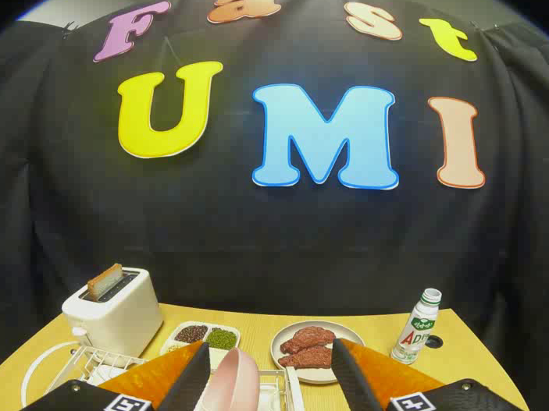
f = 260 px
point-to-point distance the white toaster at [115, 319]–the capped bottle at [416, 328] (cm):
53
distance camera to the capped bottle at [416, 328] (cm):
35
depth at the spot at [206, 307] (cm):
63
